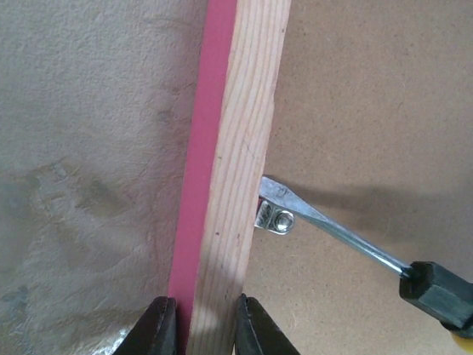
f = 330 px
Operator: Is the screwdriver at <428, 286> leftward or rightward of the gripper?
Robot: Right.
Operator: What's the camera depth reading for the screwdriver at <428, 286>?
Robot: 8.4 cm.
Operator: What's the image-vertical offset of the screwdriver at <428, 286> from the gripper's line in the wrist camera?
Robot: Up by 1.5 cm.
